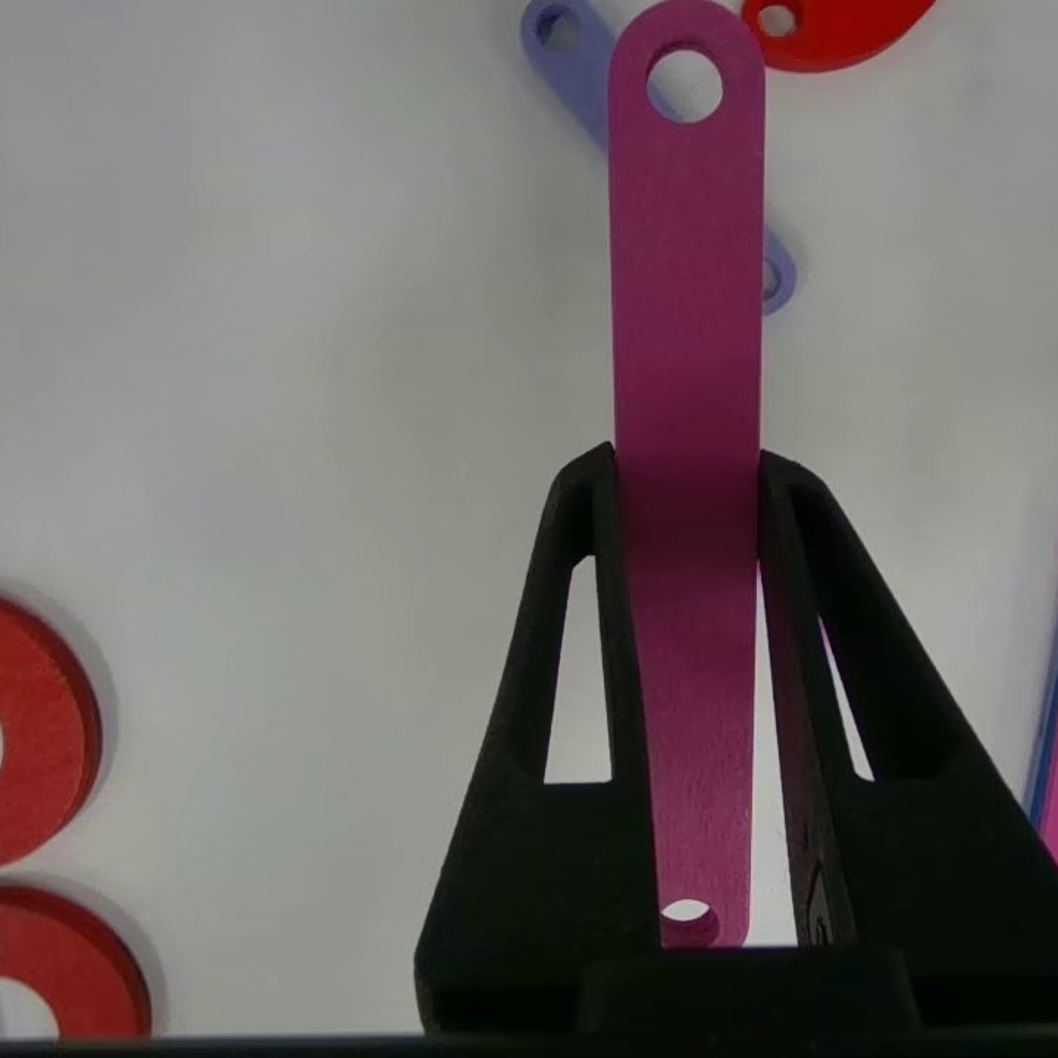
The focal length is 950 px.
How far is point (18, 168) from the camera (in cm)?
22.1
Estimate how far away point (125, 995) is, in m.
0.24
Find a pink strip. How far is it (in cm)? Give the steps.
Pixel: (685, 166)
Edges: (620, 473), (757, 473)
Size in the image = 757 - 620 = 137 px
Real size ≈ 1.8 cm
Depth = focal length * real size / size in the image = 950 * 1.8 / 137 = 12.5 cm
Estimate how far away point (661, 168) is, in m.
0.12
